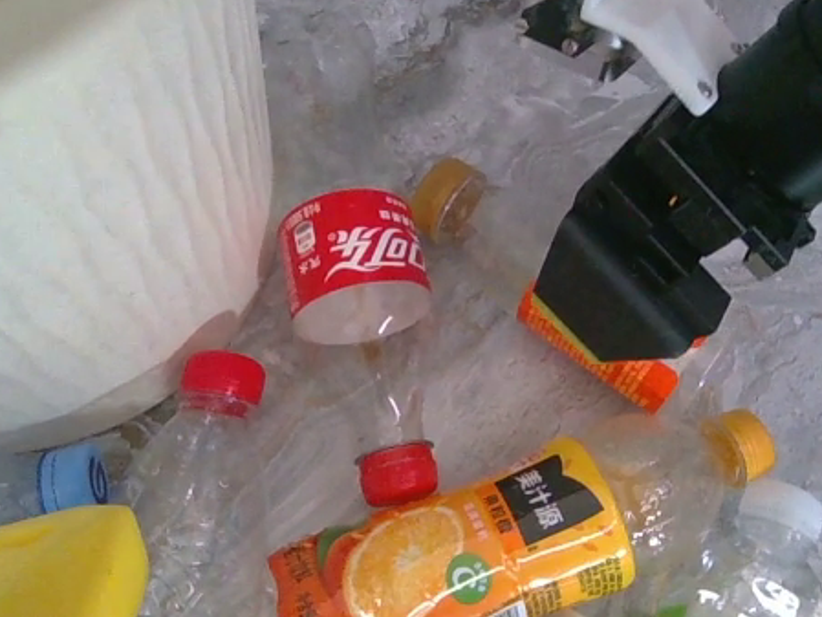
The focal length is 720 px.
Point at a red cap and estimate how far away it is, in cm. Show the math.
Position in the image: (398, 476)
Edges: (362, 484), (436, 465)
Span in pixels = sqrt((436 - 362)**2 + (484 - 465)**2) = 76 px
True span ~ 2.9 cm
Depth = focal length * true span / span in pixels = 720 * 2.9 / 76 = 27.5 cm
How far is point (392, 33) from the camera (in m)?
0.432
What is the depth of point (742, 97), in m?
0.225
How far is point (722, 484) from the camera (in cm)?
28.8
